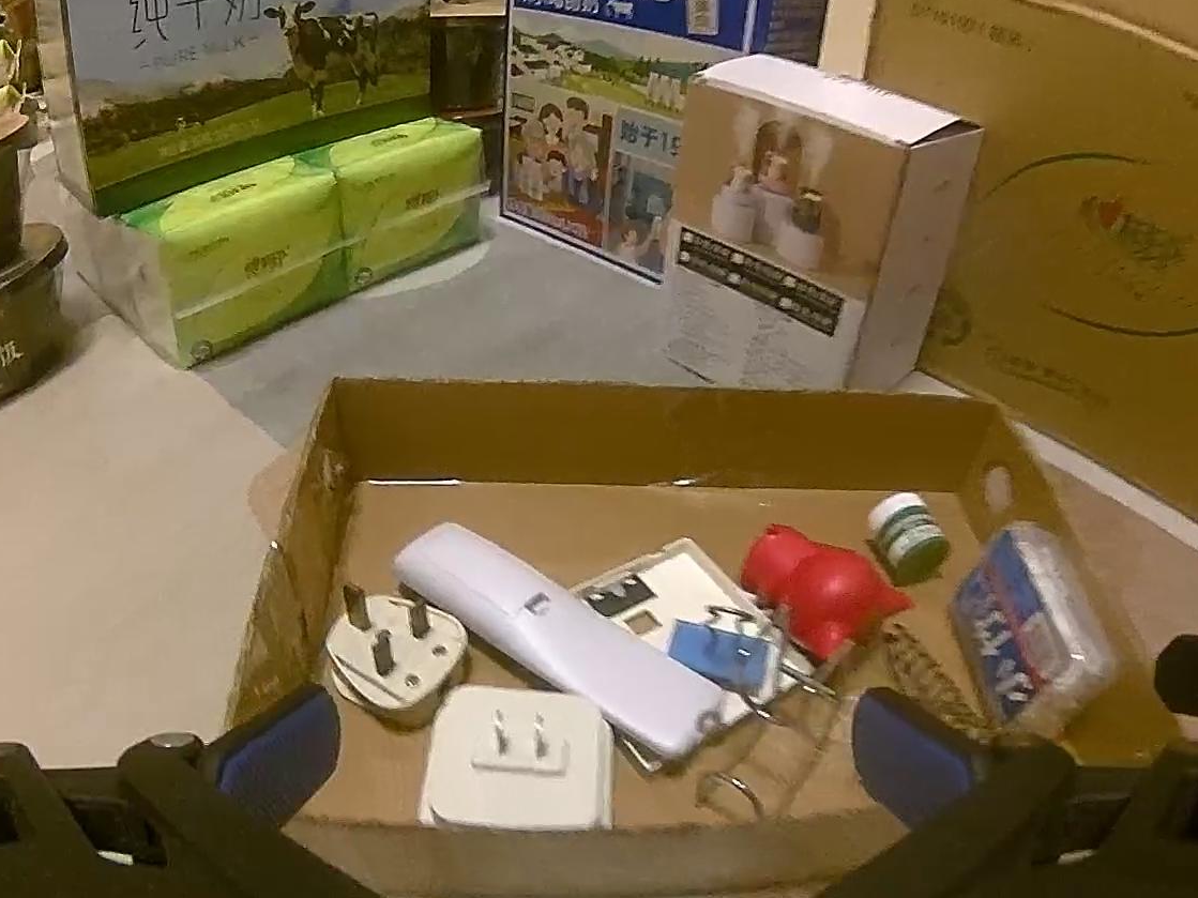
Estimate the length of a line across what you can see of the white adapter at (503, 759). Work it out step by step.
True size ≈ 6.2 cm
Endpoints: (427, 754), (613, 767)
Size in pixels = √((613 - 427)² + (767 - 754)²) = 186 px
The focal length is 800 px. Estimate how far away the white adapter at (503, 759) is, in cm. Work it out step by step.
Distance = focal length · true size / size in pixels = 800 · 6.2 / 186 = 26.7 cm
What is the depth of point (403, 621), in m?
0.30
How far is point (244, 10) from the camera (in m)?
0.40
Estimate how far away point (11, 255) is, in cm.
39.9
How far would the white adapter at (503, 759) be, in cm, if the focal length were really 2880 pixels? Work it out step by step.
Distance = focal length · true size / size in pixels = 2880 · 6.2 / 186 = 96.0 cm
